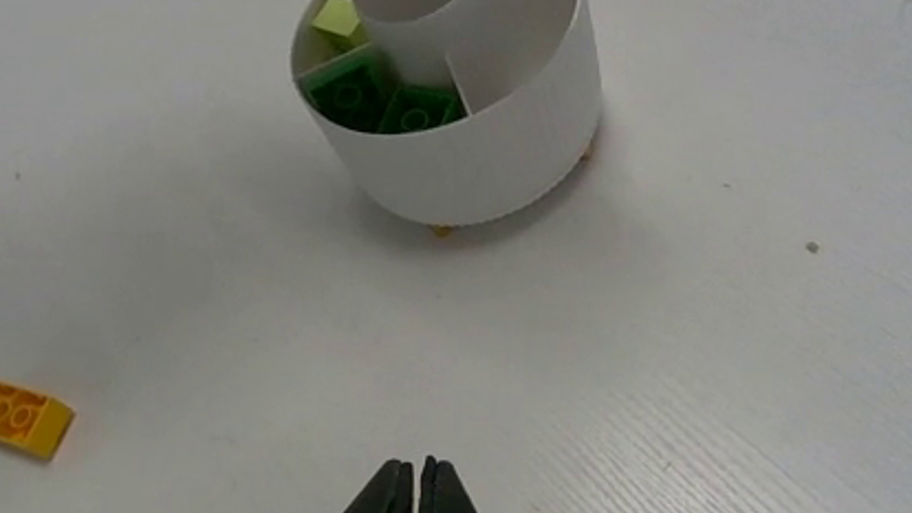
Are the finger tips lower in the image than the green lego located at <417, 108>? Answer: Yes.
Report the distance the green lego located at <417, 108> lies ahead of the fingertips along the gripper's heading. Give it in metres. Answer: It's 0.286 metres.
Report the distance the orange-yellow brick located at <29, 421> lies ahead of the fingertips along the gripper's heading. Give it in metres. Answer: It's 0.207 metres.
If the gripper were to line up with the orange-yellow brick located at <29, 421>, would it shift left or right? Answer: Left, I think.
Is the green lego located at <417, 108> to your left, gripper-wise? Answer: Yes.
